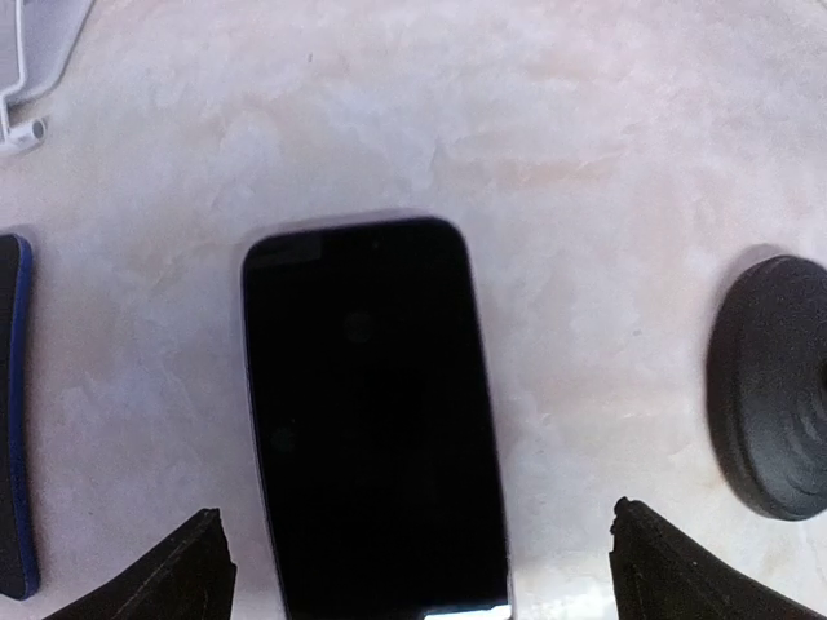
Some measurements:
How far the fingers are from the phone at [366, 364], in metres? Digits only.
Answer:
0.053
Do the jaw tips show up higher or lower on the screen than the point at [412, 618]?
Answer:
higher
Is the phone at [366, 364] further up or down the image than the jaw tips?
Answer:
up
